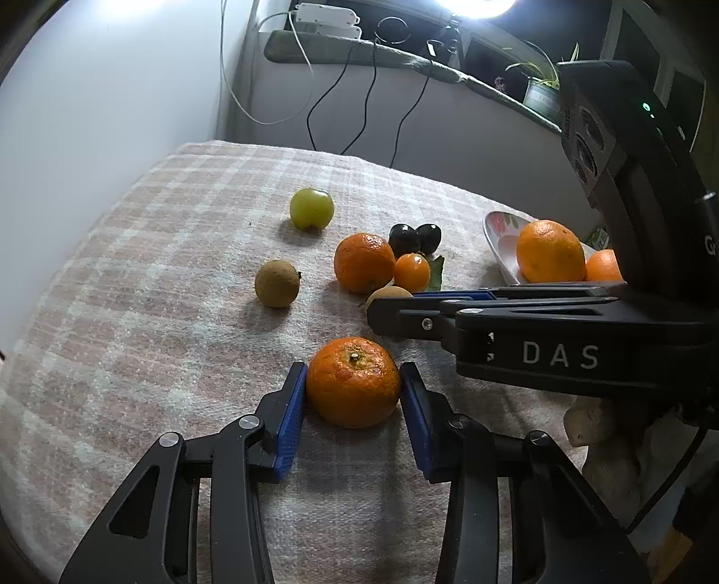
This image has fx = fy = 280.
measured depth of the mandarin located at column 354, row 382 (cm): 9.5
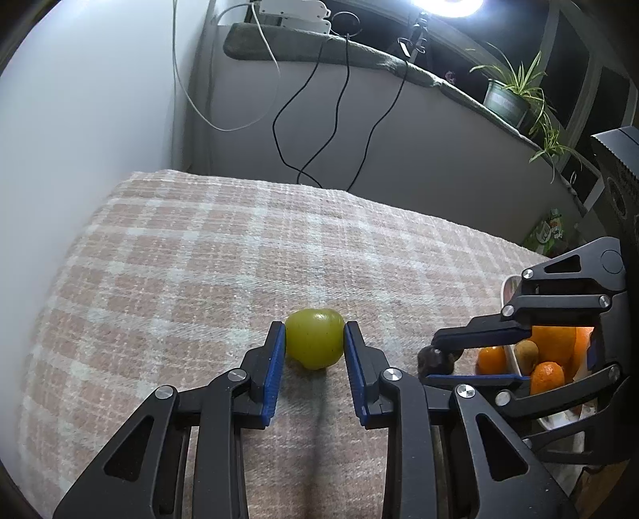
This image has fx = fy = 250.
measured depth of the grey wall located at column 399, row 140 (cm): 46.0
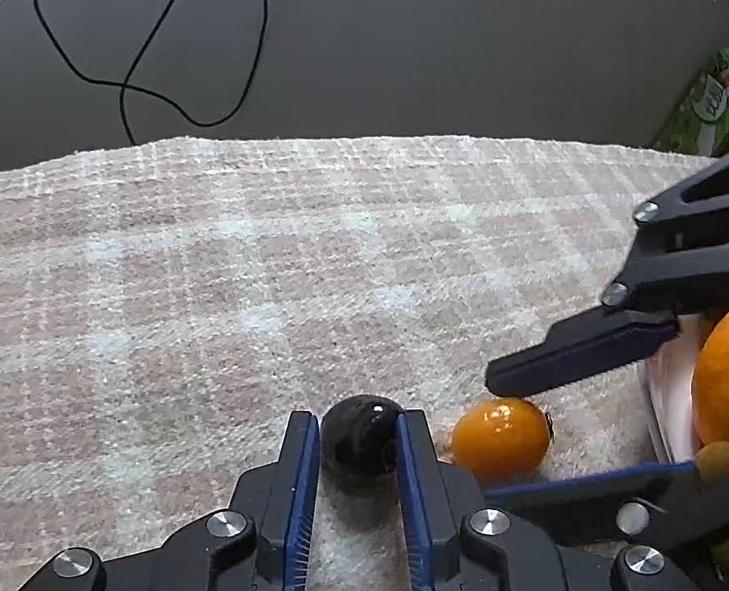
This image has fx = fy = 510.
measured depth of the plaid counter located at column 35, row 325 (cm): 13.1
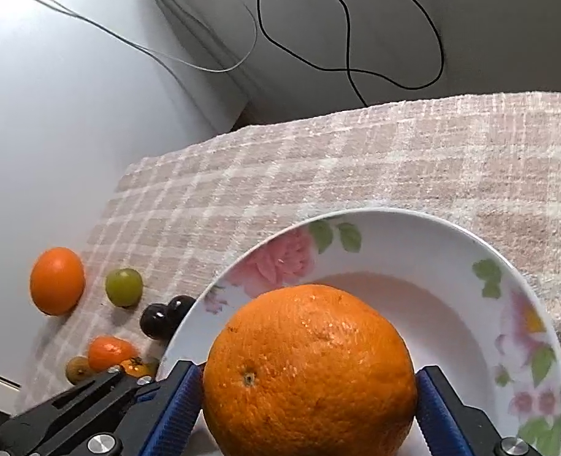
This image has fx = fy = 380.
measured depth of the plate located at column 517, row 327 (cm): 9.8
